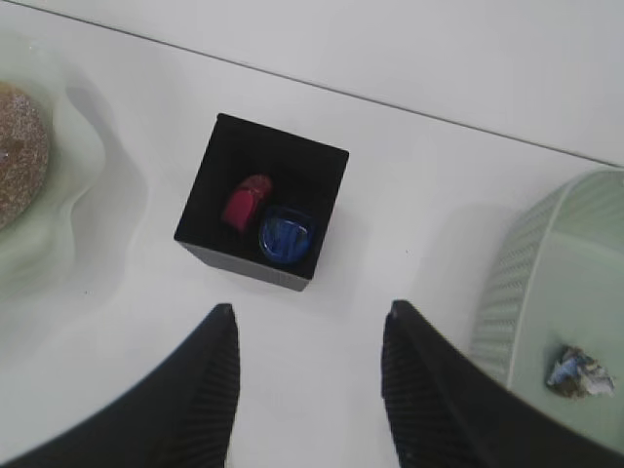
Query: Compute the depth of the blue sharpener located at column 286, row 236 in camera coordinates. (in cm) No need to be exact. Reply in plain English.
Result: In camera coordinates, the blue sharpener located at column 286, row 236 has a depth of 32 cm.
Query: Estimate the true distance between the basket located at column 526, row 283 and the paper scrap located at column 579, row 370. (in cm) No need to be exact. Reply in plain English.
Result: The estimated distance from the paper scrap located at column 579, row 370 to the basket located at column 526, row 283 is 11 cm.
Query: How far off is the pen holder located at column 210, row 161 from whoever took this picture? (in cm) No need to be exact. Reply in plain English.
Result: The distance from the camera to the pen holder located at column 210, row 161 is 24 cm.
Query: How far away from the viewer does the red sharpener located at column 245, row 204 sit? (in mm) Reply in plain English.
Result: From where the picture was taken, the red sharpener located at column 245, row 204 is about 283 mm away.
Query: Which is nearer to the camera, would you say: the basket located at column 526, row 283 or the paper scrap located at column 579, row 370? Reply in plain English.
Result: Between the basket located at column 526, row 283 and the paper scrap located at column 579, row 370, the lens is nearest to the basket.
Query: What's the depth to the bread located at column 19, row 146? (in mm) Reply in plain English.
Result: From the viewpoint of this photo, the bread located at column 19, row 146 is 298 mm away.
